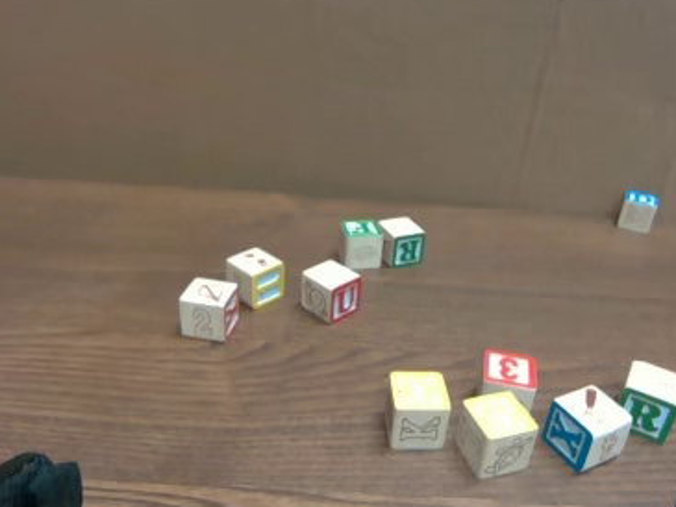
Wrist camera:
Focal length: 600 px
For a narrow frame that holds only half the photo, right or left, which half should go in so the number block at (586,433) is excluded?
Left.
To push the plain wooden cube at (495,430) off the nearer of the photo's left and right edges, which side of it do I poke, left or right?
Left.
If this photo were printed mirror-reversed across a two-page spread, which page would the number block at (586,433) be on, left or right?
Left.
